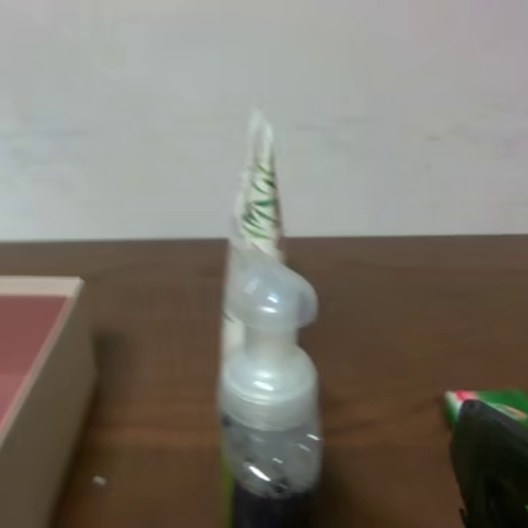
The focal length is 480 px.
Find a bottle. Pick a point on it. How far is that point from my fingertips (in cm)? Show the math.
Where the fingertips would meet: pixel (214, 437), depth ≈ 9.5 cm
Bottle: pixel (267, 395), depth ≈ 18.9 cm
Forward = object depth - fingertip depth = 18.9 - 9.5 = 9.4 cm
Right of the fingertips ≈ 2.1 cm
Down from the fingertips ≈ 1.8 cm
Total distance = √(forward² + right² + down²) = √(9.4² + 2.1² + 1.8²) = 9.8 cm
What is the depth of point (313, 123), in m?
0.557
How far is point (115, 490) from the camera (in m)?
0.297
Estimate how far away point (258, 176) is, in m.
0.262
